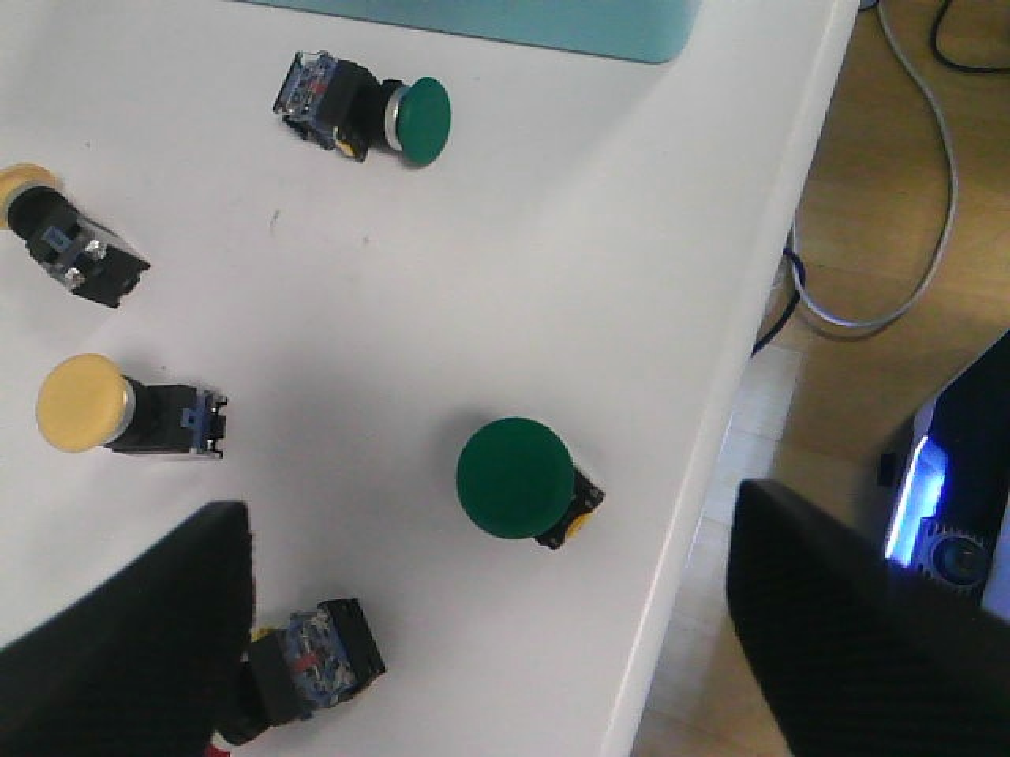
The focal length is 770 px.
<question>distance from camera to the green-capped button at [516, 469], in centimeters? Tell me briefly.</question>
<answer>I'd say 24.3 centimetres.</answer>
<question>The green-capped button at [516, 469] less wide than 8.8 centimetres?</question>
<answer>Yes.</answer>
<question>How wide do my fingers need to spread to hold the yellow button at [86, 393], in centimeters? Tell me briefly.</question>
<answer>That'd be about 3.5 centimetres.</answer>
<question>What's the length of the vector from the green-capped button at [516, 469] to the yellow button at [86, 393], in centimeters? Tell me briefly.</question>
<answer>About 17.2 centimetres.</answer>
